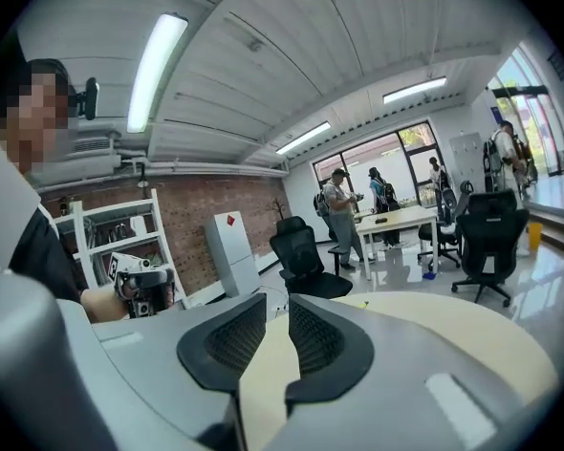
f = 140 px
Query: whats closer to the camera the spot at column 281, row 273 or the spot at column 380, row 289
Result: The spot at column 281, row 273.
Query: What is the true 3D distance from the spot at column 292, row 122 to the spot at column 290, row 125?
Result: 0.07 m.
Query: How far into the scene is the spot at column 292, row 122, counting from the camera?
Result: 2.21 m.
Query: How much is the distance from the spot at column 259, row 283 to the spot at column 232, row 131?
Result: 2.86 m.
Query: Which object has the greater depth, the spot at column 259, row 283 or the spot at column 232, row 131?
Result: The spot at column 259, row 283.
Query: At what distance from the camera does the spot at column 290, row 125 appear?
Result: 2.26 m.
